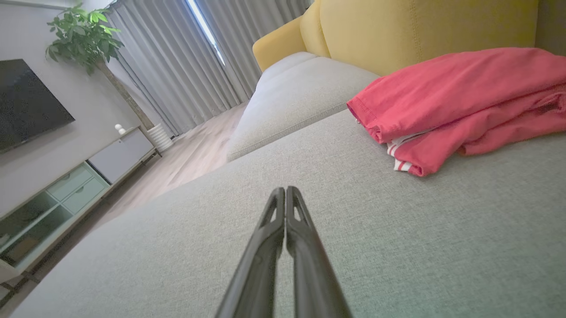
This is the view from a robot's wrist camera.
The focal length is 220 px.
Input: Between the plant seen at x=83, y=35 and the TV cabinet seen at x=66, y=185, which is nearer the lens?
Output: It looks like the TV cabinet is nearer.
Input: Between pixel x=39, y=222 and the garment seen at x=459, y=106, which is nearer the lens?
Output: It looks like the garment seen at x=459, y=106 is nearer.
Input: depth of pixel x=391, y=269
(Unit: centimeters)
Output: Its depth is about 15.9cm.
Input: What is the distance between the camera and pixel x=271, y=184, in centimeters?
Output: Approximately 30.3cm.
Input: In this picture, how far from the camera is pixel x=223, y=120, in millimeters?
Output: About 3078mm.
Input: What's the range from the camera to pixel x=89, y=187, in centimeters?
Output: The depth is 192.6cm.
